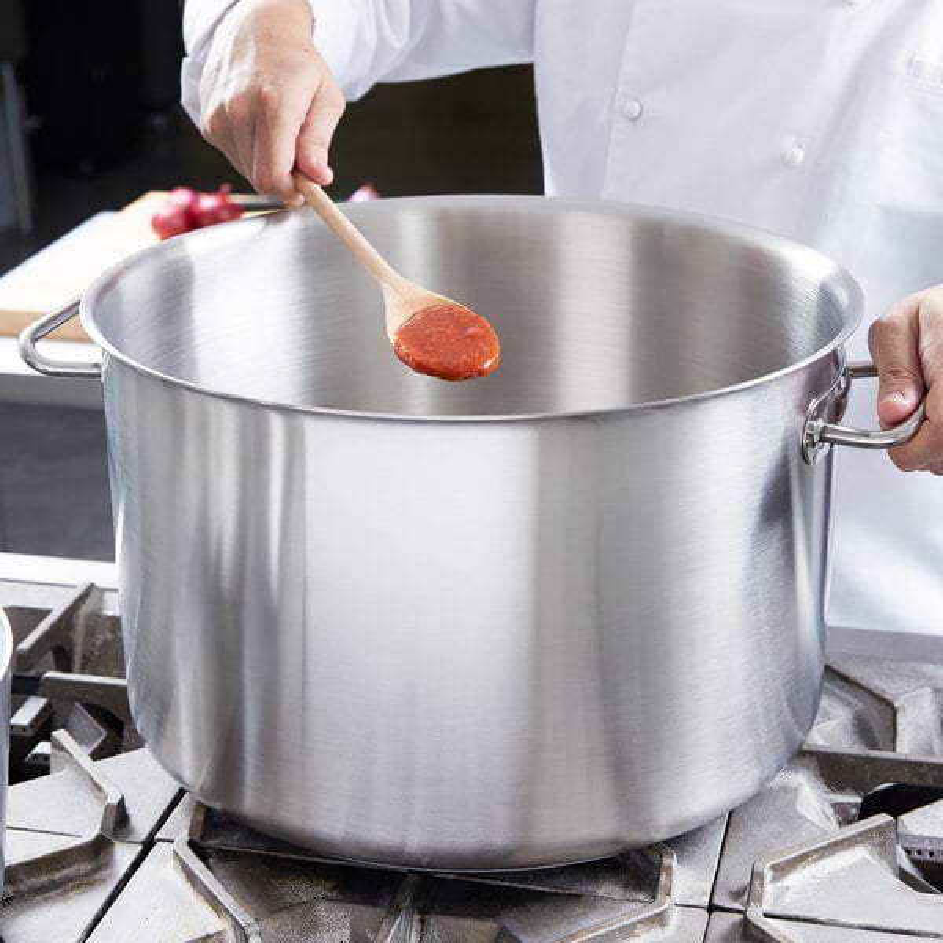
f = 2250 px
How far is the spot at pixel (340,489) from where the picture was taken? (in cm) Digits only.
109.8
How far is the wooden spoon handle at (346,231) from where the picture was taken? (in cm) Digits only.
142.6
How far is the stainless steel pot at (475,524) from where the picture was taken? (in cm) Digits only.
109.4
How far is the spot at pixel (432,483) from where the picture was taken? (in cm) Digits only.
108.4
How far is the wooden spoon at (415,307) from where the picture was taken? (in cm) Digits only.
142.8
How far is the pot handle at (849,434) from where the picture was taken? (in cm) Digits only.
117.7
